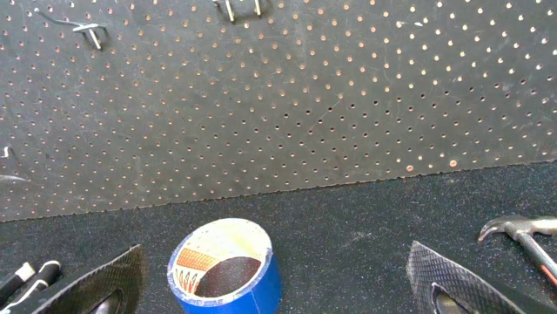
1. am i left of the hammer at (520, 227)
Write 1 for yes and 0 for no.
1
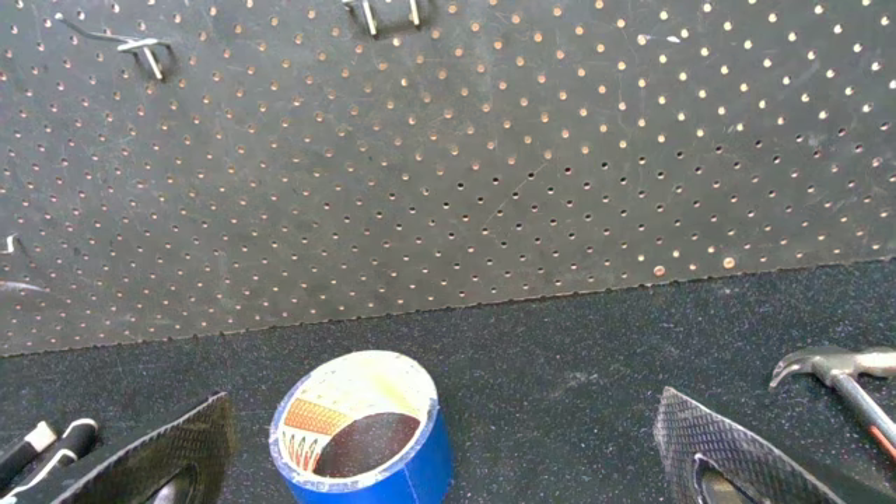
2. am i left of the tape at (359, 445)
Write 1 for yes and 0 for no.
0
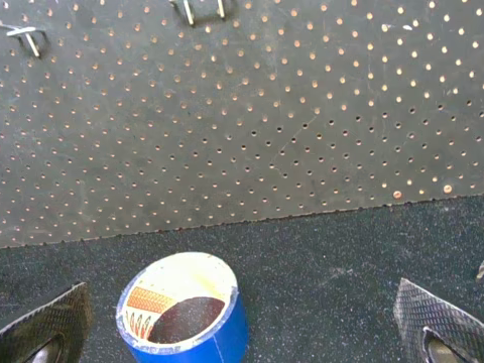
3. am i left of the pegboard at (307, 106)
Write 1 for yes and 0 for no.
1
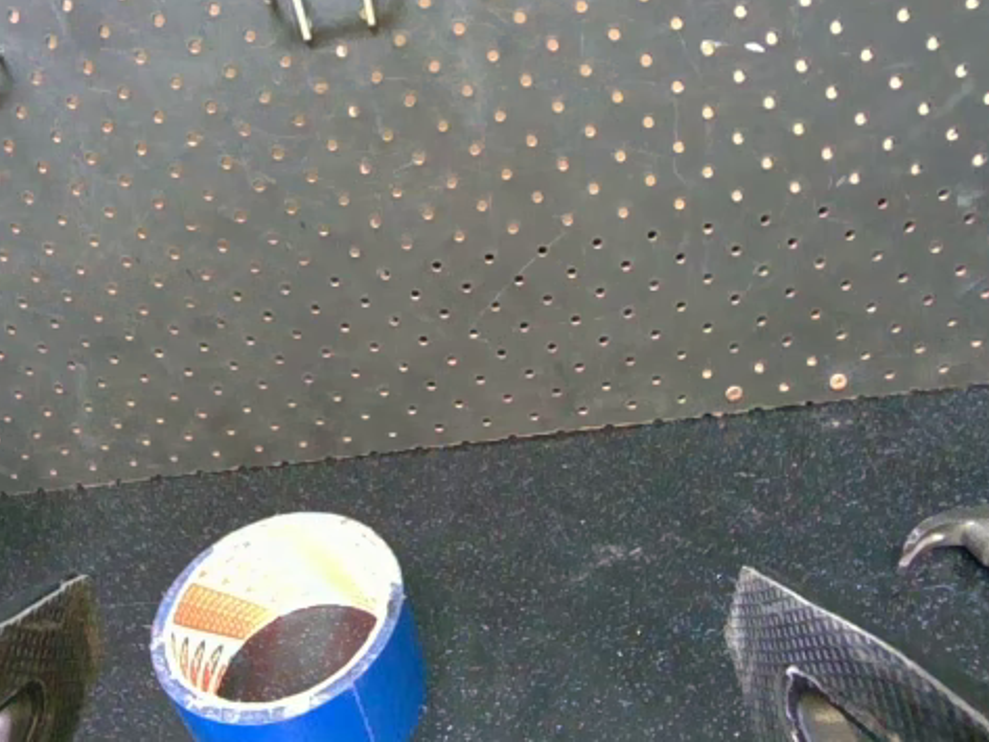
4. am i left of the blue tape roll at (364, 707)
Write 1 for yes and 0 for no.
0
